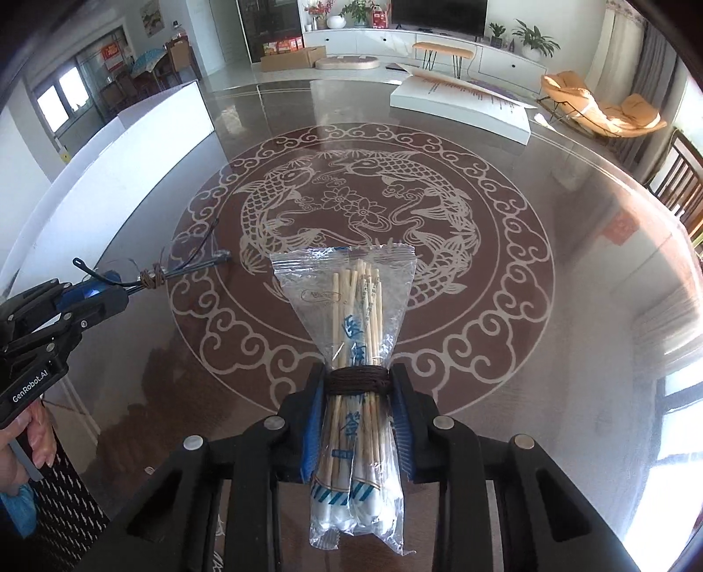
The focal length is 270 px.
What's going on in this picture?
A black gripper holds a clear plastic pack of cotton swabs with a dark band around it over a shiny brown patterned table in a living room, while a hand works a second gripper at the left.

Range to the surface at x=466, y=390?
5.9 inches

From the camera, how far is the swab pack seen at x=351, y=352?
4.4 inches

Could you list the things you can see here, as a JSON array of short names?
["pack of cotton swabs", "dark elastic band", "black gripper", "second hand-held gripper", "round table with fish and flower pattern", "white boxes", "orange lounge chair", "potted plants", "white cabinet", "television", "curtains", "person's hand"]

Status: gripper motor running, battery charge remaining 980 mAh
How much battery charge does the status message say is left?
The status message says 980 mAh of charge is left.

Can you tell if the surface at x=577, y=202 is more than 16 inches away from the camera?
No

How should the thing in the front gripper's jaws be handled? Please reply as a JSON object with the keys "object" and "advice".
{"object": "pack of cotton swabs", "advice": "Hold it gently around the middle, without squeezing hard enough to snap the thin sticks or tear the plastic, and keep the cotton tips clean."}

